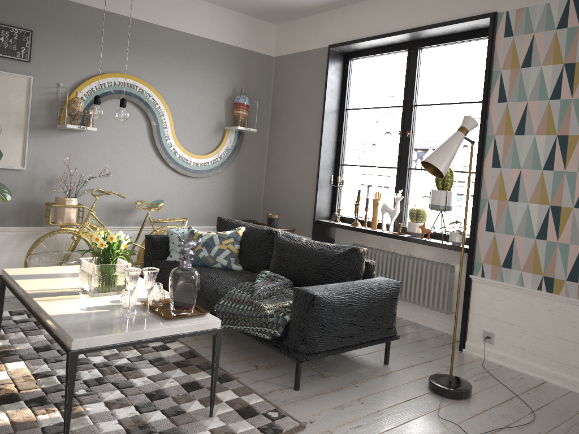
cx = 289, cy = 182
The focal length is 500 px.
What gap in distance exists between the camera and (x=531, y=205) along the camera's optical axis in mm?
3562

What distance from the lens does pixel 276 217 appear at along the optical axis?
17.3ft

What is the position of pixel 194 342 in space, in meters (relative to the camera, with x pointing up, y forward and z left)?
(-1.14, 3.57, 0.68)

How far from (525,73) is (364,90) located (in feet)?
143

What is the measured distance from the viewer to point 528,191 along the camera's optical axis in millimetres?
3585

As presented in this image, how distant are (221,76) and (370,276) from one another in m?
2.99

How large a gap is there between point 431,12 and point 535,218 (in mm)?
1945

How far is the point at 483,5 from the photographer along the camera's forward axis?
393 cm

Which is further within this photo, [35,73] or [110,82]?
[110,82]

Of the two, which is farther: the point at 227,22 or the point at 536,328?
the point at 227,22

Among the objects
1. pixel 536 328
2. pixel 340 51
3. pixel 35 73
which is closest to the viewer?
pixel 536 328

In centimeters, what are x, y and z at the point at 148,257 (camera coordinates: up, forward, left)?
(-67, 448, 126)

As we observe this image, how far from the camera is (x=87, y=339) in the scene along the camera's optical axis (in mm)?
2069

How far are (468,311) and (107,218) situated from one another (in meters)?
3.34

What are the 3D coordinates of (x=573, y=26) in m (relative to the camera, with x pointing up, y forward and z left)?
(1.07, 3.41, -1.93)

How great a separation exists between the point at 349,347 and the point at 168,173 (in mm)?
2861

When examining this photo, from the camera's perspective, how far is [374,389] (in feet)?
9.94

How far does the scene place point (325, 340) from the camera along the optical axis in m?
2.94

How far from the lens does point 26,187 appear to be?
4.34m

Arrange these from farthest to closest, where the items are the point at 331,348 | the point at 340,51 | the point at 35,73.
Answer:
1. the point at 340,51
2. the point at 35,73
3. the point at 331,348

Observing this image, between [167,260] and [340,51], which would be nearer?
[167,260]

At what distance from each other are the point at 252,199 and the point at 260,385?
3124mm

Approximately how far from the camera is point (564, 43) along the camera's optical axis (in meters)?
3.45
